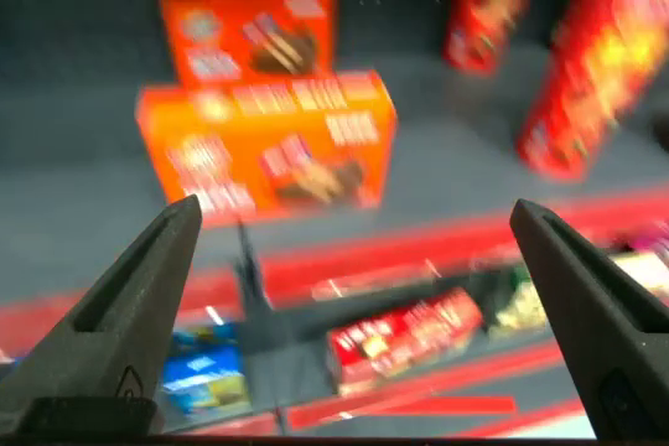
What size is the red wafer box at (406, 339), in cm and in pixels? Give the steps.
Physical size ≈ 25.9 cm
Edge pixels: (330, 366), (480, 314)
Size in the image = sqrt((480 - 330)^2 + (366 - 314)^2) = 159 px
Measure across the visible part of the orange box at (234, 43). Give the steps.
Physical size ≈ 18.9 cm
Edge pixels: (171, 43), (333, 43)
Size in the image = 333 - 171 = 162 px
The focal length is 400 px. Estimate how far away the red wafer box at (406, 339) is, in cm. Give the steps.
Distance from the camera = focal length * physical size / size in the image = 400 * 25.9 / 159 = 65.2 cm
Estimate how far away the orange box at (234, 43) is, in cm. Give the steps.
Distance from the camera = focal length * physical size / size in the image = 400 * 18.9 / 162 = 46.7 cm
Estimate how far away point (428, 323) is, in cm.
64.2
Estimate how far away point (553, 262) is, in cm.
10.1
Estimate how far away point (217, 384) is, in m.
0.569
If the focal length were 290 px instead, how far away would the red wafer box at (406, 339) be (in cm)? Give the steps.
Distance from the camera = focal length * physical size / size in the image = 290 * 25.9 / 159 = 47.2 cm
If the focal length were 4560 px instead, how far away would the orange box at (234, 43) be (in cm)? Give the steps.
Distance from the camera = focal length * physical size / size in the image = 4560 * 18.9 / 162 = 532.0 cm
